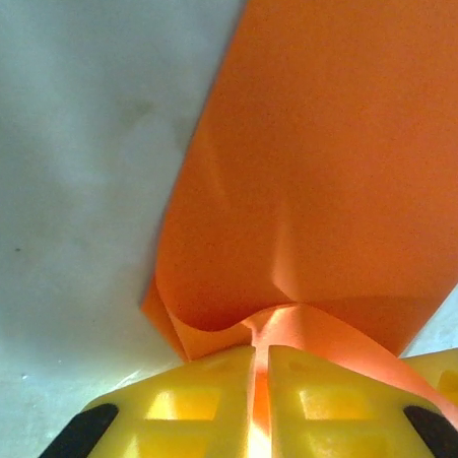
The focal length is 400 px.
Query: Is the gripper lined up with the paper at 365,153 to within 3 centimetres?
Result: No.
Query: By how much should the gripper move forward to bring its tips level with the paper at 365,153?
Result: About 0.7 centimetres along the axis.
